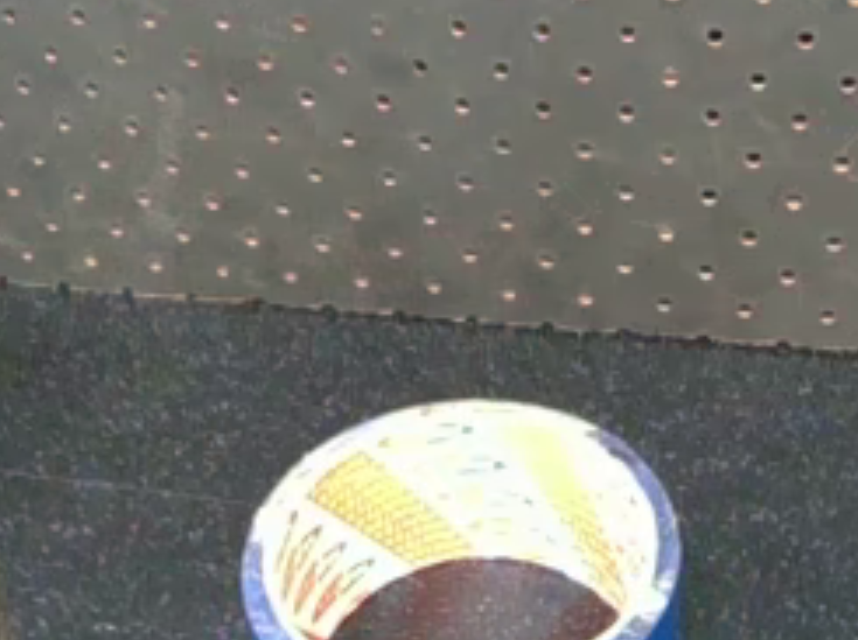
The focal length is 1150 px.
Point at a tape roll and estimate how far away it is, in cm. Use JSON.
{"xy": [464, 533], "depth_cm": 29.8}
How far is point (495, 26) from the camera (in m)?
0.350
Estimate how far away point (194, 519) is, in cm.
32.2
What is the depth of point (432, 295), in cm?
39.4
